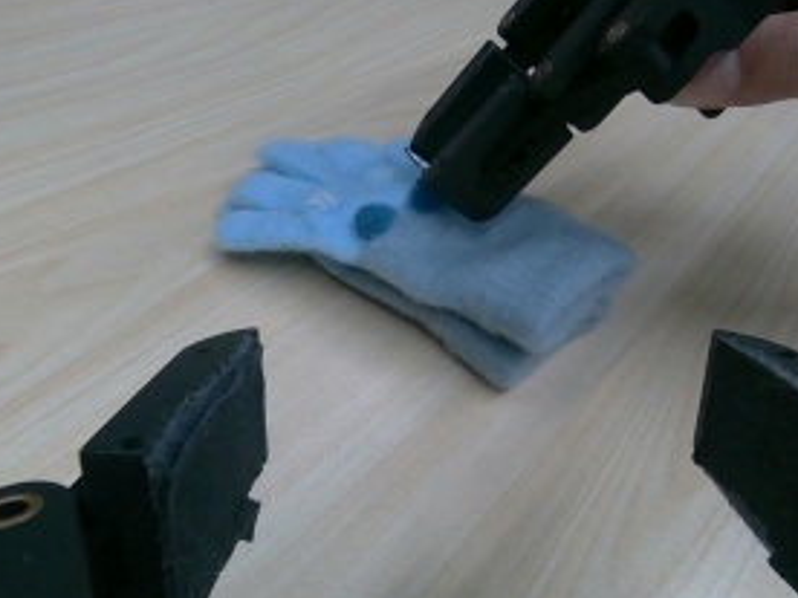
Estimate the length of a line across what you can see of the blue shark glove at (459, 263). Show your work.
Real size ≈ 13.1 cm
Opposite edges: (263, 166), (587, 326)
Size in pixels = √((587 - 263)² + (326 - 166)²) = 361 px
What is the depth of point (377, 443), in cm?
17.1
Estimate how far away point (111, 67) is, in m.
0.281
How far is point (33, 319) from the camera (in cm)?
18.1
